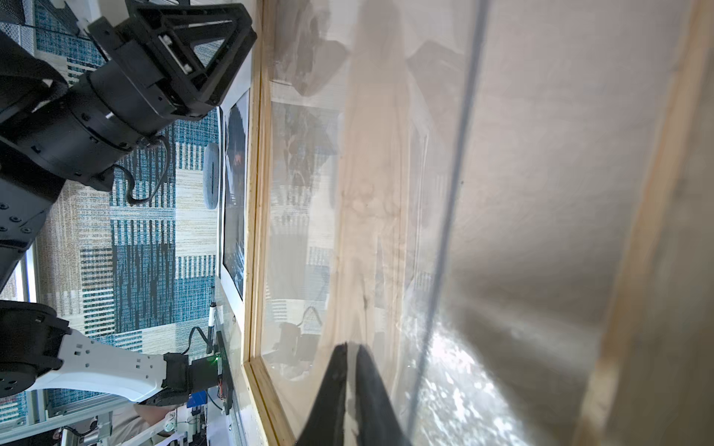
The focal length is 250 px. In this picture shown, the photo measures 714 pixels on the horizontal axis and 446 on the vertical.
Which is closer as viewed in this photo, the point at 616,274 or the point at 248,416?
the point at 616,274

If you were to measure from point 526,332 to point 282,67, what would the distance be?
0.279 metres

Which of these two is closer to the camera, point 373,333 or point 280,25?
point 373,333

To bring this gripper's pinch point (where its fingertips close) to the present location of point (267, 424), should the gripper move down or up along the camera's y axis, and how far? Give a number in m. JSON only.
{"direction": "down", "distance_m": 0.146}

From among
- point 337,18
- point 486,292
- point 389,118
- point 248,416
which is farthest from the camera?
point 248,416

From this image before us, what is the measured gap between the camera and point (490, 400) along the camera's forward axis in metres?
0.086

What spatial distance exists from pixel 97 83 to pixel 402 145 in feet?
0.808

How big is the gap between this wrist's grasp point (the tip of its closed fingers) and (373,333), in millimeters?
46

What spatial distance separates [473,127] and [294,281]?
0.631ft

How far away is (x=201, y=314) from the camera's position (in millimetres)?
850

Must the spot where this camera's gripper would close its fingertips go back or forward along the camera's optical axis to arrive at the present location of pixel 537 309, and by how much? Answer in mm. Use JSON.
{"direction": "back", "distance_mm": 20}

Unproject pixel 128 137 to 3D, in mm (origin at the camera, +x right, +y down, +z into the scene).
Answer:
(-194, -67, 216)

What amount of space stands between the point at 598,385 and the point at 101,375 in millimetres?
586

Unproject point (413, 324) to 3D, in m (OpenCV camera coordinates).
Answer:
(0.028, 0.045, 0.114)

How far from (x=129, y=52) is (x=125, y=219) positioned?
0.700 m

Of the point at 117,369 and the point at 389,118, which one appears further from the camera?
the point at 117,369

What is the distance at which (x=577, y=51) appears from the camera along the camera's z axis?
0.218 ft

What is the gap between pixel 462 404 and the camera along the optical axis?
0.310ft

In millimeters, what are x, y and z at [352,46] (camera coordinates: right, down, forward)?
(0, -99, 152)

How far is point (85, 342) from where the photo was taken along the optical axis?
1.252ft

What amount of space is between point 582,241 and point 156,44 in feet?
0.895

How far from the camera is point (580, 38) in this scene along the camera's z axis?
66mm

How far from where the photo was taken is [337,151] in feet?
0.549

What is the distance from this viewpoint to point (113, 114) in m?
0.201

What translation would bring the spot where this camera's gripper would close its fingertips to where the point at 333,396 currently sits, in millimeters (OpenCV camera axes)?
(-4, -5, -25)

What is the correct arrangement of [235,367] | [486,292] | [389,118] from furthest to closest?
[235,367] → [389,118] → [486,292]

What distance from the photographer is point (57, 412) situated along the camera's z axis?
702 mm
